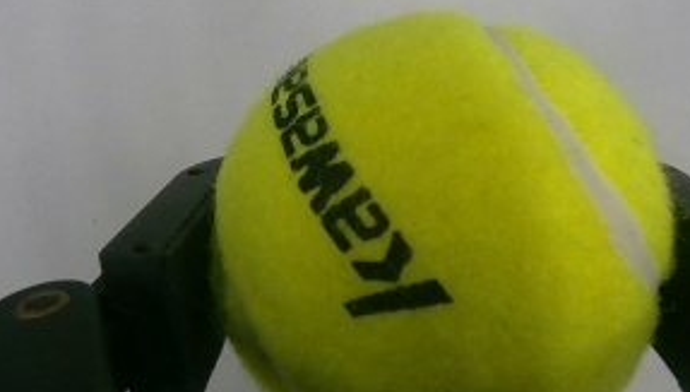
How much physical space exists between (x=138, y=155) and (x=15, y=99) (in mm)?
45

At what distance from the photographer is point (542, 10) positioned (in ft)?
0.533

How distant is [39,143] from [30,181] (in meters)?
0.013

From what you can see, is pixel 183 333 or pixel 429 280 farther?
pixel 183 333

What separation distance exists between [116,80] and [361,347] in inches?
6.12

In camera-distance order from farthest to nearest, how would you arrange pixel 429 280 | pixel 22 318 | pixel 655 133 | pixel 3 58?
pixel 3 58, pixel 655 133, pixel 22 318, pixel 429 280

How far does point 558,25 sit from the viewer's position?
16.2cm

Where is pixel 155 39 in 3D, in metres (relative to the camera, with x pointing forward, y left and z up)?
(0.174, 0.061, 0.051)

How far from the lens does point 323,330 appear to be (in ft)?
0.163

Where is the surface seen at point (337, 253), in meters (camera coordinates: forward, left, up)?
(0.049, 0.001, -0.005)

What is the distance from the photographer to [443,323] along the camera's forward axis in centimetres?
4.6

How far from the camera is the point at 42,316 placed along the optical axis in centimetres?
6.8

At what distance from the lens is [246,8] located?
17.1 centimetres

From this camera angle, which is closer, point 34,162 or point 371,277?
point 371,277

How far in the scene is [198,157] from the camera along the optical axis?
171 millimetres

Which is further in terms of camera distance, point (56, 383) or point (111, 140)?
point (111, 140)

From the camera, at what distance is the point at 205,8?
173mm

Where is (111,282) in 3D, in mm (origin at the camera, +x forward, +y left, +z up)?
(71, 31, -11)

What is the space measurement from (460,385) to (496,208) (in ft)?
0.054

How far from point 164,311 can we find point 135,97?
0.395 feet

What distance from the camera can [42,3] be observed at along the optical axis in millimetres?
179

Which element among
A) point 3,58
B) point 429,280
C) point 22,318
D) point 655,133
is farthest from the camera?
point 3,58

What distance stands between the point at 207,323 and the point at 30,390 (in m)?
0.025
